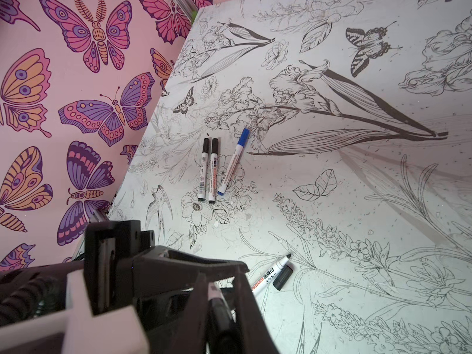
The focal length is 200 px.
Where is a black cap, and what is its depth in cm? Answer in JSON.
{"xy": [214, 140], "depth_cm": 44.7}
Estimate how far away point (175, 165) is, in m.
0.516
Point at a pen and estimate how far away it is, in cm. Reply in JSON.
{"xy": [244, 137], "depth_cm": 40.4}
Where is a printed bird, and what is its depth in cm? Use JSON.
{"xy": [161, 198], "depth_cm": 51.2}
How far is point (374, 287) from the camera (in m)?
0.245
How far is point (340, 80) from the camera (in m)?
0.336
